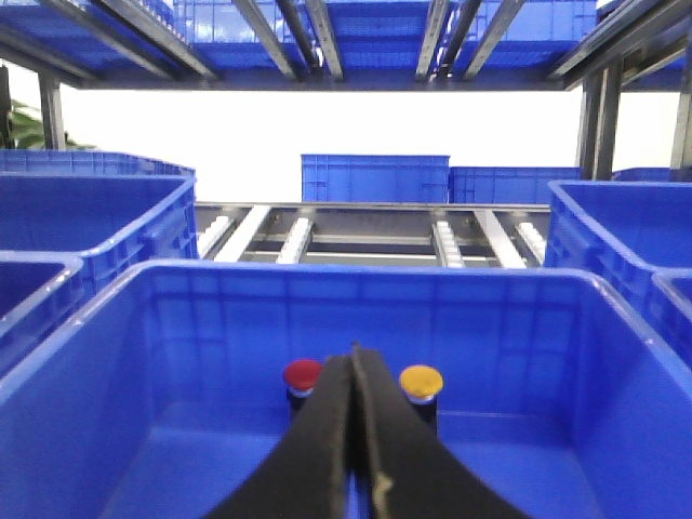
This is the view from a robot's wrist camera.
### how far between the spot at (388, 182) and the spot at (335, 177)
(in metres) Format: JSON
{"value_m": 0.15}

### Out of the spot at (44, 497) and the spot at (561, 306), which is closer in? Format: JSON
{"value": "spot at (44, 497)"}

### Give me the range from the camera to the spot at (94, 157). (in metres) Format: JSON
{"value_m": 1.42}

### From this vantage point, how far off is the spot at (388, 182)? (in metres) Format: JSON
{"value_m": 1.54}

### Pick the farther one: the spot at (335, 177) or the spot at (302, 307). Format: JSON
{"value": "spot at (335, 177)"}

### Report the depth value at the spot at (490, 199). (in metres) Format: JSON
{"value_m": 1.87}

